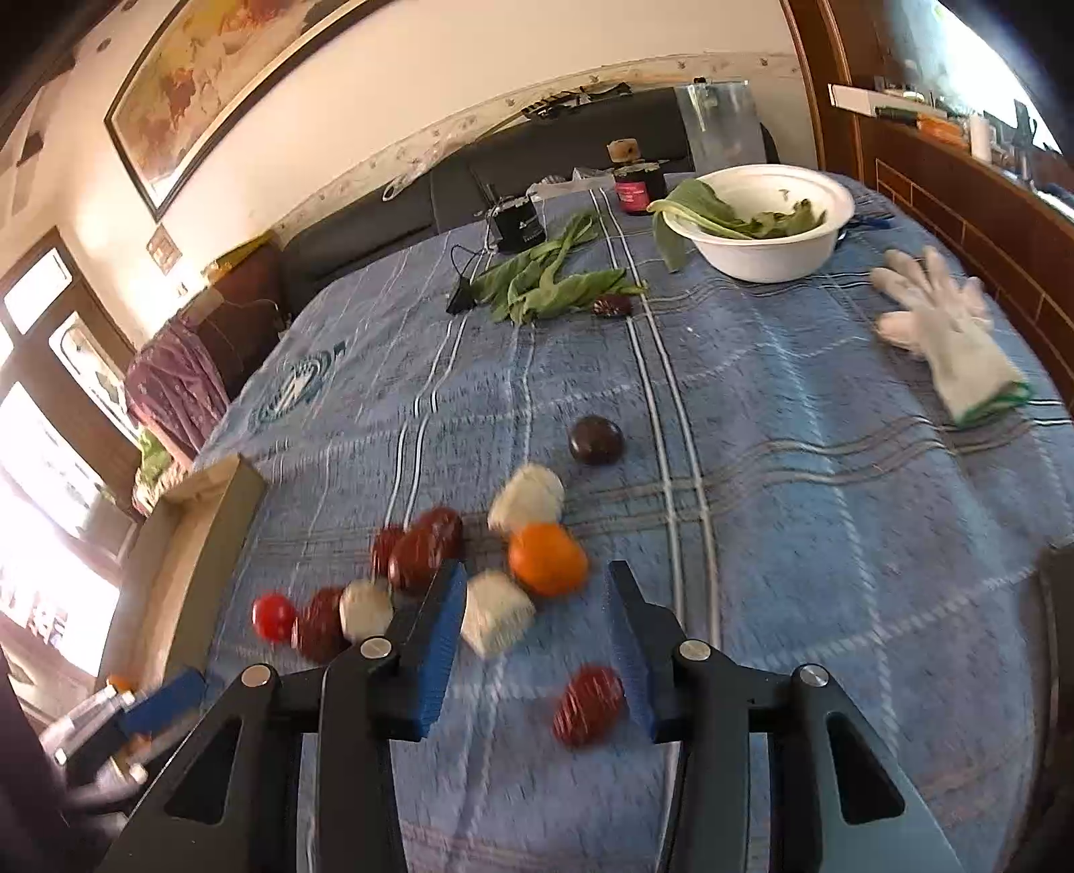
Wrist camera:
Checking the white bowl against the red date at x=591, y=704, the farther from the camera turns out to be the white bowl.
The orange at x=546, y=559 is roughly 0.030 metres across.
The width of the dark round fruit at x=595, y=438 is 0.026 metres.
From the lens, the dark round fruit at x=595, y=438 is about 0.195 metres away.
